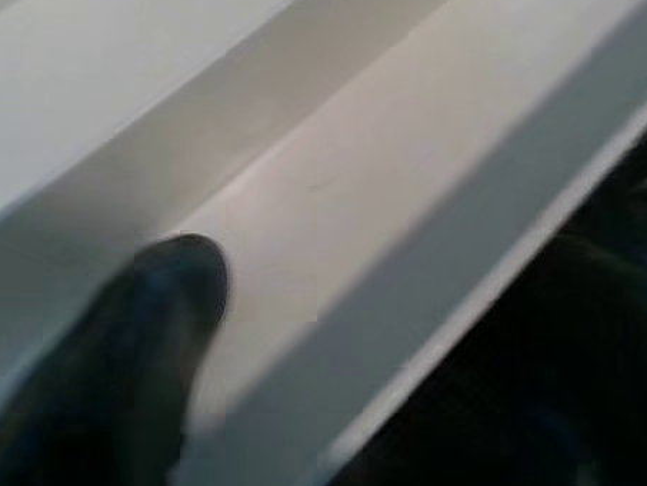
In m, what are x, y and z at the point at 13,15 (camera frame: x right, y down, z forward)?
(-0.116, -0.085, 0.210)

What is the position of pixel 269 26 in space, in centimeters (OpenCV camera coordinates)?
(-1.0, -3.8, 10.1)

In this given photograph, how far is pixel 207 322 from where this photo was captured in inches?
3.71

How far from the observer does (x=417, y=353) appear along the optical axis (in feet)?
0.286

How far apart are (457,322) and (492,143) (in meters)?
0.041

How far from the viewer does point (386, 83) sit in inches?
4.94

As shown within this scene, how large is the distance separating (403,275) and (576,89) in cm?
5.3

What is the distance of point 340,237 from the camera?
4.28 inches

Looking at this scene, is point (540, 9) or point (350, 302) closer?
point (350, 302)

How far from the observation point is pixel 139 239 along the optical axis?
4.29 inches

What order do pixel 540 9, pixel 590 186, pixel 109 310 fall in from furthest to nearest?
pixel 540 9
pixel 590 186
pixel 109 310

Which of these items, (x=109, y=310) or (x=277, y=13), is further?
(x=277, y=13)

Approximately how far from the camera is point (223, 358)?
9.8 centimetres

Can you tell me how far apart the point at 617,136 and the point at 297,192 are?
60 mm

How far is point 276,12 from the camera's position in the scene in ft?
0.329

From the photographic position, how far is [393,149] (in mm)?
117

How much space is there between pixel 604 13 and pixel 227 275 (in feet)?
0.329

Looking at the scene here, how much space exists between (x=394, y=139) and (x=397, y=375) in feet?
0.171

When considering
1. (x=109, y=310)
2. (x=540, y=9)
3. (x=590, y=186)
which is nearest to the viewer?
(x=109, y=310)

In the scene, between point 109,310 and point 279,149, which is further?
point 279,149

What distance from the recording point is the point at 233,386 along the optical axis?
0.310 ft

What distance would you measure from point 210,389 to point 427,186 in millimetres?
54

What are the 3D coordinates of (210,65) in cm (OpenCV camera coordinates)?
(-1.9, -3.0, 9.7)
